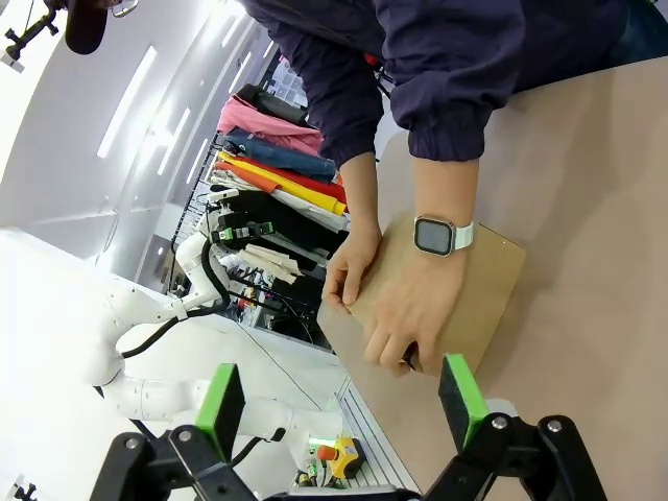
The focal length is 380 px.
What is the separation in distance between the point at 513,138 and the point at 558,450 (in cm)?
53.0

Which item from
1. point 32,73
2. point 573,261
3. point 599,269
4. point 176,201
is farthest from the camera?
point 176,201

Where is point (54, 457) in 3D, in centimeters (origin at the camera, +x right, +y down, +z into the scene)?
(-116.9, 83.5, 110.5)

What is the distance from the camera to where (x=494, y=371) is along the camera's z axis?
40.0cm

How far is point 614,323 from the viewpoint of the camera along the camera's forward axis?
0.272 metres

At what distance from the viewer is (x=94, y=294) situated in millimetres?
1682

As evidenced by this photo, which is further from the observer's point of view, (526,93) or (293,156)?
(293,156)

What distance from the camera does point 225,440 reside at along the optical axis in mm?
119

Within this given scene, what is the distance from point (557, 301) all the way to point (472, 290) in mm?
98

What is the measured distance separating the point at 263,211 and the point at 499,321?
1.705m

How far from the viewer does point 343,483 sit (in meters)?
0.828

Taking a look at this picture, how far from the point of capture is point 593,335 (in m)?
0.291

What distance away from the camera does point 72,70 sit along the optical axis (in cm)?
187.5

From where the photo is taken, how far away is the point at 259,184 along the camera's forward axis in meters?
1.941

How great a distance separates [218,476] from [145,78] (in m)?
3.975

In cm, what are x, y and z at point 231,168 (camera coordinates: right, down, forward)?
(-55.4, -47.6, 193.4)

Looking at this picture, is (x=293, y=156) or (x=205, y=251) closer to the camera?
(x=205, y=251)

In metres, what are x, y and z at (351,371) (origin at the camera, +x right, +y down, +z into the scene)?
(0.034, 0.234, 0.757)

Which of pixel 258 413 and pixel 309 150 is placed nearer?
pixel 258 413

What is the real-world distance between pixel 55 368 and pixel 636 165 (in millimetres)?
1984

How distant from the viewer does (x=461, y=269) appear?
1.243 ft

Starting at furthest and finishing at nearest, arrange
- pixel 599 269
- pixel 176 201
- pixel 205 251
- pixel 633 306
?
pixel 176 201 → pixel 205 251 → pixel 599 269 → pixel 633 306

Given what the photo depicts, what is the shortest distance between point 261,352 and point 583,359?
6.228ft
